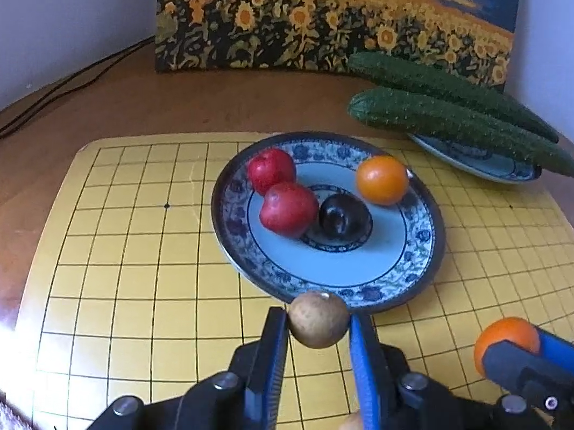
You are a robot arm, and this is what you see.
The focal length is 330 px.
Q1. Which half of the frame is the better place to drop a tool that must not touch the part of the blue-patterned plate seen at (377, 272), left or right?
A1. left

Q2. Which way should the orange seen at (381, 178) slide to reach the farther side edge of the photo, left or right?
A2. left

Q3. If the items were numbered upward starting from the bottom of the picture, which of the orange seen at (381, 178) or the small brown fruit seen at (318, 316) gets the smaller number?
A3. the small brown fruit

